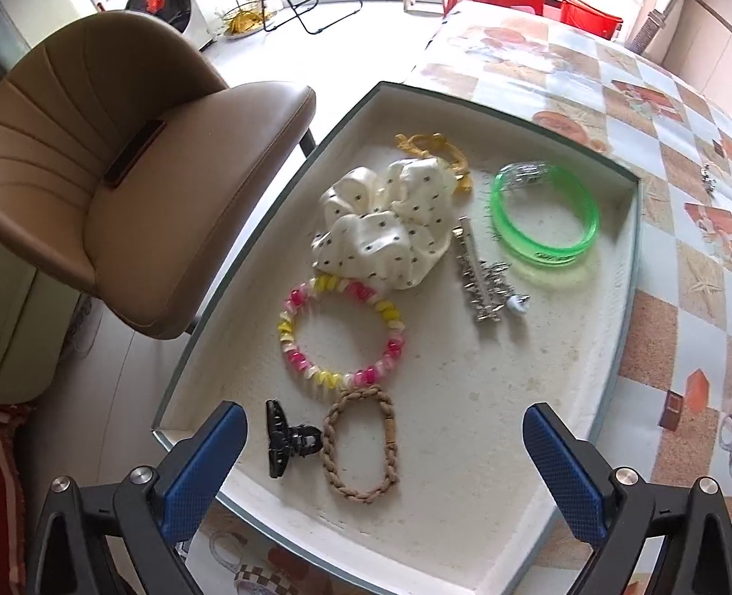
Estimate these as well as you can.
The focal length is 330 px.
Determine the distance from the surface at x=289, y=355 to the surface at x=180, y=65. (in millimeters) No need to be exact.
659 mm
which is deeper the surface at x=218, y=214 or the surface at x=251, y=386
the surface at x=218, y=214
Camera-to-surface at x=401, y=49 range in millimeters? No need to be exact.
1202 mm
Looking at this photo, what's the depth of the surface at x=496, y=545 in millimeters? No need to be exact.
137 mm
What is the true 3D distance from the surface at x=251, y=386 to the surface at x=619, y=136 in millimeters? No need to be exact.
369 mm
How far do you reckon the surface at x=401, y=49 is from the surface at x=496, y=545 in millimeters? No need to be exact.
1656 mm
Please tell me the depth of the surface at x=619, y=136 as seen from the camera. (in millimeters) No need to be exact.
220 mm
